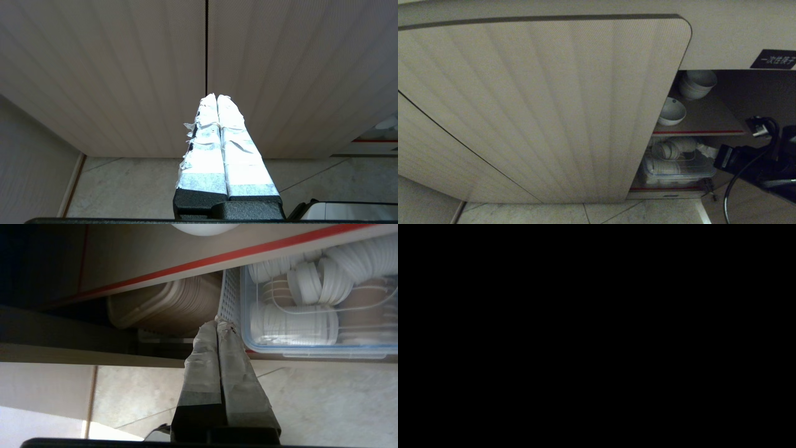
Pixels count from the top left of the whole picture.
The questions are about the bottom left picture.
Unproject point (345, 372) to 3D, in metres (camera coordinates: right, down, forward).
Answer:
(0.405, 0.098, 0.553)

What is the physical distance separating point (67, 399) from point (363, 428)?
1.190 m

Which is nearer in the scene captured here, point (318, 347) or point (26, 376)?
point (318, 347)

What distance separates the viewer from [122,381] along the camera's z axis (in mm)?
1017

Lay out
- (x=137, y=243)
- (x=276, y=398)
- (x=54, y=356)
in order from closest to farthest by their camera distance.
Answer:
(x=54, y=356) → (x=137, y=243) → (x=276, y=398)

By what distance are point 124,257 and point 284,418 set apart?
60.7 cm

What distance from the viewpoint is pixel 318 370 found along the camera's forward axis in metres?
0.588

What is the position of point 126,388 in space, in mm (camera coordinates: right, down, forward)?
(-363, 249, 992)

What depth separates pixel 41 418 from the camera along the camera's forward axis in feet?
2.948

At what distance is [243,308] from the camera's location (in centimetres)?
41.9

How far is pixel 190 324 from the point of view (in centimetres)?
53.0

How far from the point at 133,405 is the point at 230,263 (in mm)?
898

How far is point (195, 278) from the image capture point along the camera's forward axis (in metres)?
0.427

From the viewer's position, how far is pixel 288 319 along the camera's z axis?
1.217 ft

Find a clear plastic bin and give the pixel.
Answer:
(310, 348)

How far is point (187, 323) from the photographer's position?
0.523 metres

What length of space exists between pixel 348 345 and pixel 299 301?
0.116 meters

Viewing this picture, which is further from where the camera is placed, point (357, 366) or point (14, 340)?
point (357, 366)
